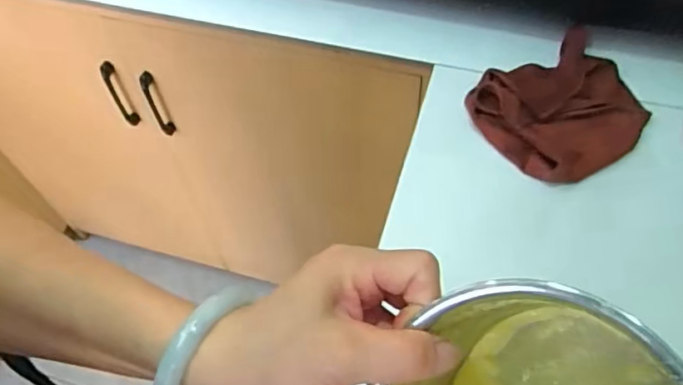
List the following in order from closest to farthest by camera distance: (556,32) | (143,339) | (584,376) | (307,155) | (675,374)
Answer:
(675,374)
(143,339)
(584,376)
(556,32)
(307,155)

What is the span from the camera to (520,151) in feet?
1.735

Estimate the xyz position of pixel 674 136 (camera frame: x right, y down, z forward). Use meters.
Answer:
(0.338, -0.057, 0.574)

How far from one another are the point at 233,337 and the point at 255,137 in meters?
0.735

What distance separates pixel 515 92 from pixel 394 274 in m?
0.364

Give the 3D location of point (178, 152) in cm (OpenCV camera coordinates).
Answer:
(-28.2, -7.0, 97.8)

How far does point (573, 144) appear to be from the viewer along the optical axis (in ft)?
1.727

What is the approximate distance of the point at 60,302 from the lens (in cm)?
26.8

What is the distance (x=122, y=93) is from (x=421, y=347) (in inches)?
29.63

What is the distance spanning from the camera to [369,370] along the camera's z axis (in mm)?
237

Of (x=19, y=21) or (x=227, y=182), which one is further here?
(x=227, y=182)

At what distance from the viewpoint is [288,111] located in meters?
0.919

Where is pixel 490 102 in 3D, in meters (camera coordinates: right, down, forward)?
(0.145, -0.088, 0.553)

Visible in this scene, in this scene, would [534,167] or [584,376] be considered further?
[534,167]

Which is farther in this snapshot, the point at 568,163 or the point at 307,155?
the point at 307,155

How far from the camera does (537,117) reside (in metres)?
0.540

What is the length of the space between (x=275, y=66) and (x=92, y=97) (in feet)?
1.035

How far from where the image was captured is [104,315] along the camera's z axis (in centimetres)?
26.5

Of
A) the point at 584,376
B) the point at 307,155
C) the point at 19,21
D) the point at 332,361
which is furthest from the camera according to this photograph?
the point at 307,155

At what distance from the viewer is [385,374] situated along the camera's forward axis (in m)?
0.239

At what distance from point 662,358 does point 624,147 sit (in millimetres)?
376

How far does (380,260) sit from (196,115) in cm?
75.0

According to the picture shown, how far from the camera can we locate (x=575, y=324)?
30.4 cm
